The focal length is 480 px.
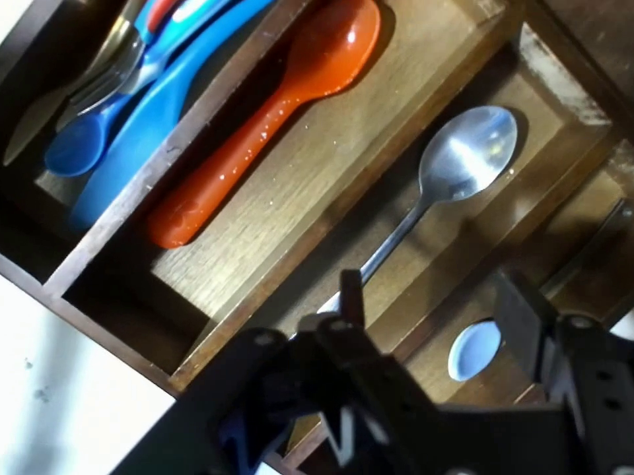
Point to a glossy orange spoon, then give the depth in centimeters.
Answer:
(328,59), 23.5 centimeters

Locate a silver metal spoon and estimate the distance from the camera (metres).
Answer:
[467, 153], 0.249 metres

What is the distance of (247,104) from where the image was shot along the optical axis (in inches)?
9.51

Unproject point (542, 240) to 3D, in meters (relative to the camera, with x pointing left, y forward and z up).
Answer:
(-0.130, 0.272, -0.002)

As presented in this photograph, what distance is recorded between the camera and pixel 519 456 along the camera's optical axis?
0.267ft

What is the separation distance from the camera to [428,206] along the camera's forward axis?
0.860ft

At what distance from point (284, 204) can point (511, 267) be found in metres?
0.134

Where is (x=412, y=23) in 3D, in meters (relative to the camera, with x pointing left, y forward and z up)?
(-0.048, 0.241, 0.107)

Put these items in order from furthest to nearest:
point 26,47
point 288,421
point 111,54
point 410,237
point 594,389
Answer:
point 410,237 → point 111,54 → point 26,47 → point 288,421 → point 594,389

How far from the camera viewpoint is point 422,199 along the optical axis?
0.261 m

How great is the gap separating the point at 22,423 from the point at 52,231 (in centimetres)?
12.1

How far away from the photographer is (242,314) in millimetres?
232

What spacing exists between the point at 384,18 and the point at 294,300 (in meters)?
0.155

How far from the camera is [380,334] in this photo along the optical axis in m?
0.266

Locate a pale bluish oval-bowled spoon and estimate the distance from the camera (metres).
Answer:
(475, 349), 0.277 metres

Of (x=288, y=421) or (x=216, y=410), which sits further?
(x=288, y=421)

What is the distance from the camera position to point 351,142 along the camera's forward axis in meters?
0.254

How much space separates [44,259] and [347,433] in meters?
0.189

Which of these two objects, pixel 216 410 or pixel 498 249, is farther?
pixel 498 249

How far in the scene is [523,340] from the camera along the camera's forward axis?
14.4 cm
